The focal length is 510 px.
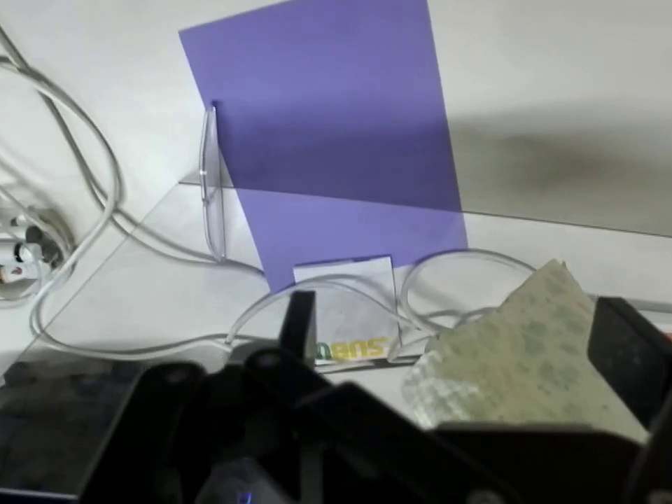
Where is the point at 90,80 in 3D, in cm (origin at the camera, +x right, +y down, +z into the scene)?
(-26.6, -18.7, 57.4)

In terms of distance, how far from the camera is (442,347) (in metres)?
0.328

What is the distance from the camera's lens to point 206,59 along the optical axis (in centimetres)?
55.5

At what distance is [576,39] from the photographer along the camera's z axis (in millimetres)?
515

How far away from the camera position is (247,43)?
1.786 feet

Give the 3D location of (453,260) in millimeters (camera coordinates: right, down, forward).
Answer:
(147, 11, 635)

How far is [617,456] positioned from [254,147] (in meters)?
0.549

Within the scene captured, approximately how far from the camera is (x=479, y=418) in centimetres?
29.8

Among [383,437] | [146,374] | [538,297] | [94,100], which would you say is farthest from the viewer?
[94,100]

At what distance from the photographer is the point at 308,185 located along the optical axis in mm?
609

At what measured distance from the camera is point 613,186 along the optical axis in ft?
1.890

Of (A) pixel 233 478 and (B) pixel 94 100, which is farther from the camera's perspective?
(A) pixel 233 478

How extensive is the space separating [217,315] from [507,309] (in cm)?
43.5

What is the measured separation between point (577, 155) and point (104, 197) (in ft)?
1.819

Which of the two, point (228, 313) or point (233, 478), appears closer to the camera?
point (228, 313)

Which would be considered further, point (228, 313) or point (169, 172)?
point (228, 313)

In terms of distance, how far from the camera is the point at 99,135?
1.969ft

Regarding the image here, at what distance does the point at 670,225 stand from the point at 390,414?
636 mm

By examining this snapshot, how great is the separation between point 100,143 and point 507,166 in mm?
467

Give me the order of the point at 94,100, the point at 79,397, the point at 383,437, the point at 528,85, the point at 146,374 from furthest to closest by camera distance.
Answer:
the point at 79,397 → the point at 94,100 → the point at 528,85 → the point at 146,374 → the point at 383,437

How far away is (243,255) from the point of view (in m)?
0.657

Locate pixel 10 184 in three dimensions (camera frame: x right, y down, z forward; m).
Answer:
(-0.389, -0.081, 0.635)

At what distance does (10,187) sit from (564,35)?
2.137 ft
